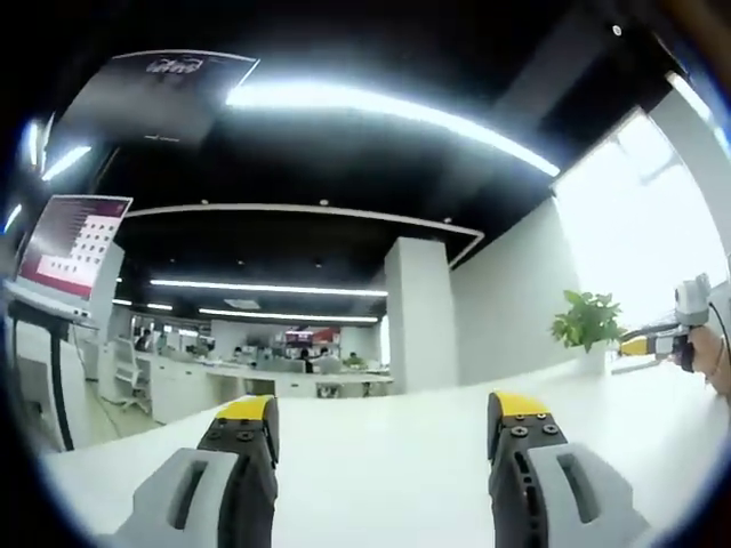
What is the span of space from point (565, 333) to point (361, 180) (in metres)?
2.034

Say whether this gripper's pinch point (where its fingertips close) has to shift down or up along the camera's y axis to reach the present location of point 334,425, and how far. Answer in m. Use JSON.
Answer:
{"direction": "down", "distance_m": 0.281}

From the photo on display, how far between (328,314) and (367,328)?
2.722 feet

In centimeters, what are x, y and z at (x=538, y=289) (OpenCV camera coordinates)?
(168.8, 1.9, 211.9)

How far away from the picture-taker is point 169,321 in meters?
4.202

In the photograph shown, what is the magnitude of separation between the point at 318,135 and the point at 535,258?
2.412 m

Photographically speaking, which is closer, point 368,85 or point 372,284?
point 368,85

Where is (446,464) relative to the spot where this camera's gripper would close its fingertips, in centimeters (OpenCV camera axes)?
(9.9, 19.4, 13.6)

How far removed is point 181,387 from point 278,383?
3.583 feet

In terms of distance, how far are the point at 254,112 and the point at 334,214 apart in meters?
1.429

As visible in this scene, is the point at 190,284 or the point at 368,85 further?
the point at 190,284

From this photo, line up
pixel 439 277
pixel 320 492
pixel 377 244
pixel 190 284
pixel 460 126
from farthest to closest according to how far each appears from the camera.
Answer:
pixel 190 284
pixel 377 244
pixel 439 277
pixel 460 126
pixel 320 492

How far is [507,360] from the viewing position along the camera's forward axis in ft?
8.098

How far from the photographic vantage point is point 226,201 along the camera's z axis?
85.26 inches

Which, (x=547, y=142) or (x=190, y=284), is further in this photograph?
(x=190, y=284)

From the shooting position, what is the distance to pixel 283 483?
0.202m

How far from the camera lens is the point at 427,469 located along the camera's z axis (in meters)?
0.250

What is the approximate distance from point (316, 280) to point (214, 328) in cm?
281.3

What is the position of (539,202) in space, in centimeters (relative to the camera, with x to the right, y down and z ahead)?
(186.0, -96.8, 218.1)

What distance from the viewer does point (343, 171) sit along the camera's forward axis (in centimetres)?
200.5

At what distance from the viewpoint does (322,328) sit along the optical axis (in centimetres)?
491.3

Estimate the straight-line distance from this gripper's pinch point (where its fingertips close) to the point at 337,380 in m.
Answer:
2.420

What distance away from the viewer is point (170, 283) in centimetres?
380.3

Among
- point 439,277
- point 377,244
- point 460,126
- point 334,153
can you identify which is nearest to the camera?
point 460,126

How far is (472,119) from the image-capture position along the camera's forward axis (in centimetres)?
139.3

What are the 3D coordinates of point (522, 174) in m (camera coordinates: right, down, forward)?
(1.428, -1.109, 1.864)

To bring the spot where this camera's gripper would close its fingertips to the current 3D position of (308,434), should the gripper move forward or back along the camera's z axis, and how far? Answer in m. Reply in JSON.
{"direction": "forward", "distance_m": 0.297}
